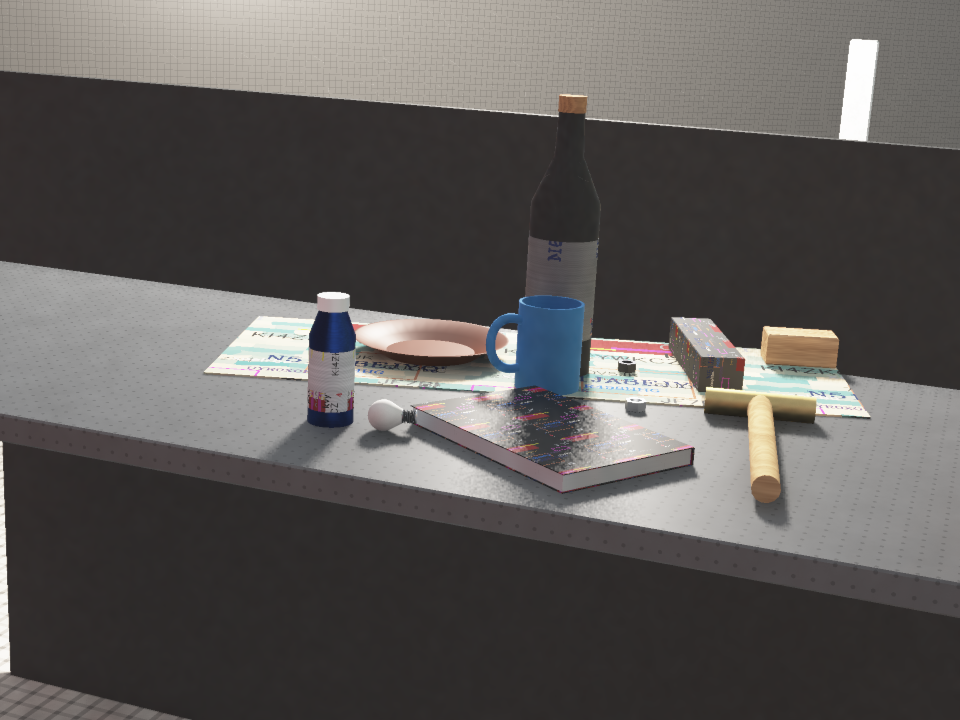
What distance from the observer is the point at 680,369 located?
1613mm

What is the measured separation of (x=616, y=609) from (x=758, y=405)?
85.8 centimetres

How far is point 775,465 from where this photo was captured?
1228 millimetres

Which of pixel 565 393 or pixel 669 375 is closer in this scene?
pixel 565 393

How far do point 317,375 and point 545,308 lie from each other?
0.263 meters

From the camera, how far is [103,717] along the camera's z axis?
251.3cm

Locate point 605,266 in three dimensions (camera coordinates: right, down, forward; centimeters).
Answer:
(18.3, -13.6, 207.1)

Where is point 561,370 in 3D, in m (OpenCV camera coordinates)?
(0.085, 0.011, 1.475)

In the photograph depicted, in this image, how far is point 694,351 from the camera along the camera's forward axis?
155.0 cm

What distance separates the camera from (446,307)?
2173mm

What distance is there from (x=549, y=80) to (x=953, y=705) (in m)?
2.848

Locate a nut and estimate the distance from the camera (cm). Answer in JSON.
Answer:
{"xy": [635, 404], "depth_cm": 144.2}

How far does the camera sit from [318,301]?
1.326 m

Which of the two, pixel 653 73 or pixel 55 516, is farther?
pixel 653 73

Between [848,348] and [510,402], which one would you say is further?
[848,348]

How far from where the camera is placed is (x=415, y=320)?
1696mm

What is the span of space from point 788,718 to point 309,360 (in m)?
1.139

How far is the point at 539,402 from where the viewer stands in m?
1.399
